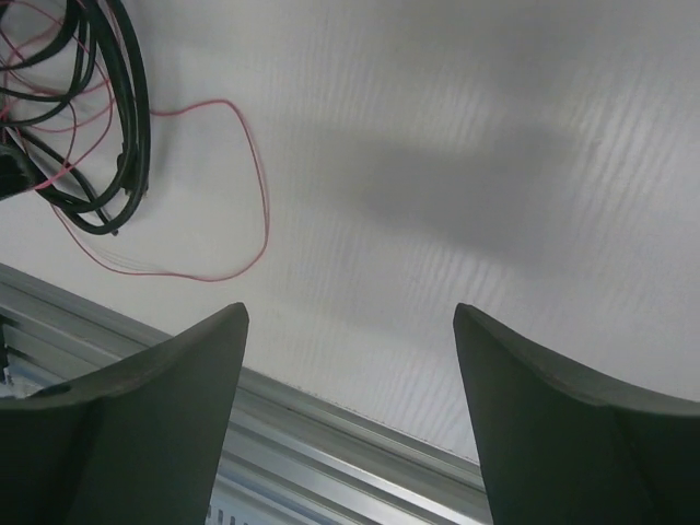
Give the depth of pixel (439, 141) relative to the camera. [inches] 7 inches
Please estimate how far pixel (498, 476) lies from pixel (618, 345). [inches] 5 inches
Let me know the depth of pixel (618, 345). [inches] 7 inches
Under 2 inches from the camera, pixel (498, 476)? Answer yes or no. no
